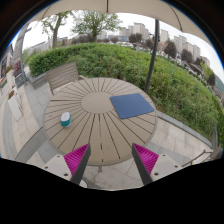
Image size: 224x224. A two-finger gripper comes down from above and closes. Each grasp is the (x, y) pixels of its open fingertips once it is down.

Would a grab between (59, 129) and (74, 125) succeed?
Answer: No

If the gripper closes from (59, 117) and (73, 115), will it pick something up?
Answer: Yes

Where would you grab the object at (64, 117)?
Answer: [[59, 122], [73, 118]]

